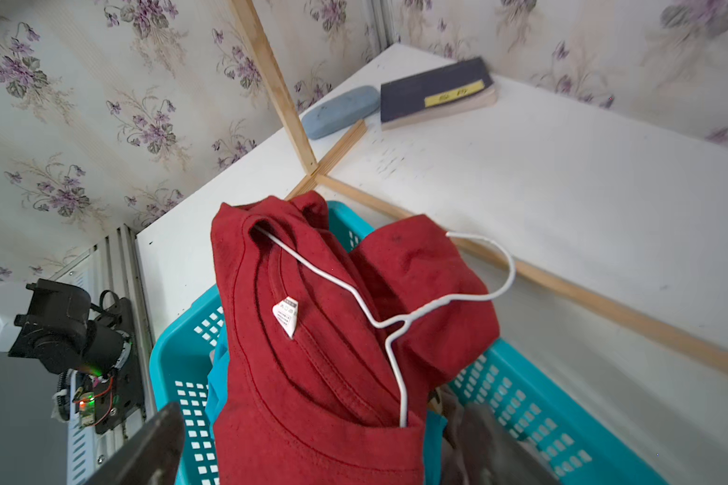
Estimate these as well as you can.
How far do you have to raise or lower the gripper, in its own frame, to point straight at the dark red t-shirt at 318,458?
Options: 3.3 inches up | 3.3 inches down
3.3 inches down
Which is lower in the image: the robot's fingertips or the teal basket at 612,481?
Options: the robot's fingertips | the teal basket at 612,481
the teal basket at 612,481
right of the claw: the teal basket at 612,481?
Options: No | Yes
Yes
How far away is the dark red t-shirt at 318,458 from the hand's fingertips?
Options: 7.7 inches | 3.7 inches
3.7 inches
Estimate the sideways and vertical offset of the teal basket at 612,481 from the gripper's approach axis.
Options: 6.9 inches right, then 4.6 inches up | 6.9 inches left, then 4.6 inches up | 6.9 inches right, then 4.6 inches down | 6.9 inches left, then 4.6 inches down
6.9 inches right, then 4.6 inches down
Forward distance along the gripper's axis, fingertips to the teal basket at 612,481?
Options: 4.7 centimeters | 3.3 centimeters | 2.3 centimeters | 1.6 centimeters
4.7 centimeters
